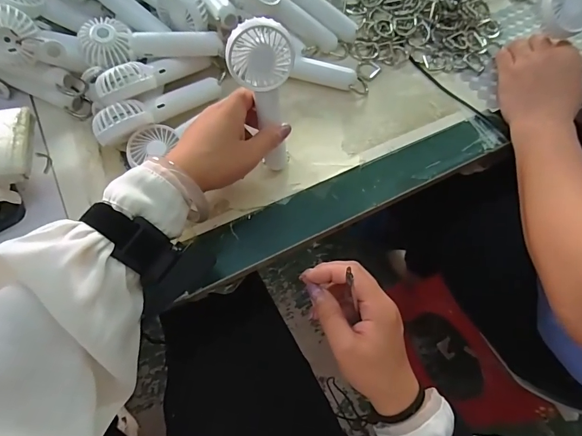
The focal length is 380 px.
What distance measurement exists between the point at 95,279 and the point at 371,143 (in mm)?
317

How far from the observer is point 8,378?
0.724 ft

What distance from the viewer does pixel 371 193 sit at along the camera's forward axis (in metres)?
0.414

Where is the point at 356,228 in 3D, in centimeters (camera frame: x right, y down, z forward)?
(19.4, 3.2, 113.4)

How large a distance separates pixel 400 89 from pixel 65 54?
0.379 meters

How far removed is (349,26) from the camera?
0.476 metres

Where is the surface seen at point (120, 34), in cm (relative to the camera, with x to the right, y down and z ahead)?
(-17.7, -19.1, 39.0)

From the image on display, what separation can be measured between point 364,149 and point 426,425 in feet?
0.906

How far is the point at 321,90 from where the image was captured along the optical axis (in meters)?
0.456

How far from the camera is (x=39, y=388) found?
228 millimetres

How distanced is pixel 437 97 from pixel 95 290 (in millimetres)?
424

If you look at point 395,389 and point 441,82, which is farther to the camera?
point 441,82

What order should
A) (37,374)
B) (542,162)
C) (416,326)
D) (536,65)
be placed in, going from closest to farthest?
(37,374) → (542,162) → (536,65) → (416,326)

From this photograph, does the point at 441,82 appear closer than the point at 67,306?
No

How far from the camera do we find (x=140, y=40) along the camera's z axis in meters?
0.402

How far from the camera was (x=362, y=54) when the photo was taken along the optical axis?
0.492 meters

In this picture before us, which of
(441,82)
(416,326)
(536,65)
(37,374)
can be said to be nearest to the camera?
(37,374)

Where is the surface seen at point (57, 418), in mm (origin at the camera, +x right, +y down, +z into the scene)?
(-144, 124, 231)

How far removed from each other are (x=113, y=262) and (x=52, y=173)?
21.1 centimetres

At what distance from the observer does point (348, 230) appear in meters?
1.142

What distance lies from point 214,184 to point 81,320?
5.69 inches

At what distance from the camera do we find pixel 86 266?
0.833 ft

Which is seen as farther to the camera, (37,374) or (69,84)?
(69,84)
